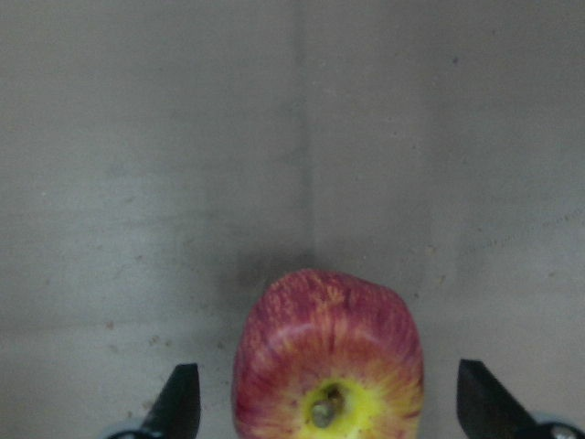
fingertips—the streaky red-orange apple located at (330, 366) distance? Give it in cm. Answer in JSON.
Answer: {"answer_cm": 4.5}
